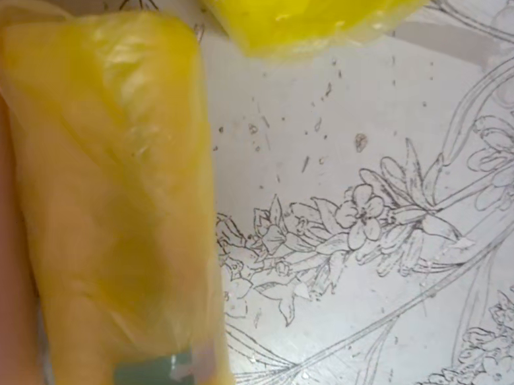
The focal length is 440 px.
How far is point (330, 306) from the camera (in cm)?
17.6
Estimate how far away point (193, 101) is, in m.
0.113
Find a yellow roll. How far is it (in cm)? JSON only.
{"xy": [98, 80], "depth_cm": 10.0}
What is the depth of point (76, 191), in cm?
10.7
